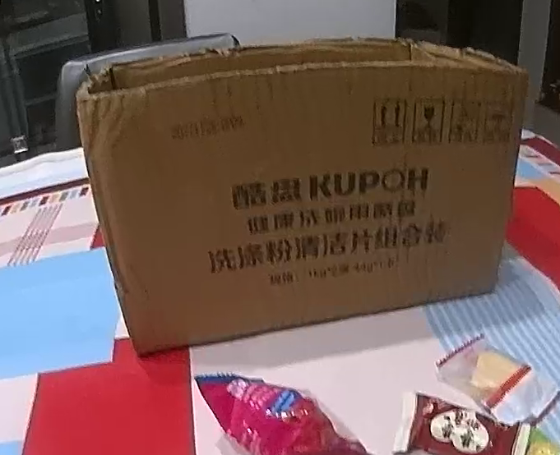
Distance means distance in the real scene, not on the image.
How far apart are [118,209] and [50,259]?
208 mm

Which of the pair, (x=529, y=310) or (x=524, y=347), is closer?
(x=524, y=347)

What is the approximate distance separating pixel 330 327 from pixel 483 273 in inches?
4.13

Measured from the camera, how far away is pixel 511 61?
104.53 inches

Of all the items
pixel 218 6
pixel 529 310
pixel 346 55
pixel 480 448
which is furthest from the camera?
pixel 218 6

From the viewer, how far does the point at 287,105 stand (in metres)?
0.234

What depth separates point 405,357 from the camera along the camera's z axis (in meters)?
0.272

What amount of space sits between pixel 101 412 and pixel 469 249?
9.18 inches

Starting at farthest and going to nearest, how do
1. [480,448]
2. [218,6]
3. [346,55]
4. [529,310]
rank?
[218,6] → [346,55] → [529,310] → [480,448]

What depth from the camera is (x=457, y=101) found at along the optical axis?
247 millimetres

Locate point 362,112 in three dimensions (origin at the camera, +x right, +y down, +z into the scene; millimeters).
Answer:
(39, -57, 241)

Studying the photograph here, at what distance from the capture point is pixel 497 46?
109.43 inches

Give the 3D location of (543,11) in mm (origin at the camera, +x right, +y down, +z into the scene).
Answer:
(1304, -1219, 2234)

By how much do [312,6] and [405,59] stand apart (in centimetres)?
110.7

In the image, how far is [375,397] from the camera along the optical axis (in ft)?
0.810

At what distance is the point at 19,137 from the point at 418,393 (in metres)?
1.633

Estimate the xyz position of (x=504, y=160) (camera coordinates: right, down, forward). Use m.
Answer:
(0.125, -0.043, 0.268)

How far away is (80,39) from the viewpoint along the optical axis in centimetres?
140.5

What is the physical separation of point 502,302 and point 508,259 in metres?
0.064

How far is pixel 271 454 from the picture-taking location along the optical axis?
7.68 inches

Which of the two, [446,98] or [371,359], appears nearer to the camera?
[446,98]

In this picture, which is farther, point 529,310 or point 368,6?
point 368,6

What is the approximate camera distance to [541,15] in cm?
225.7
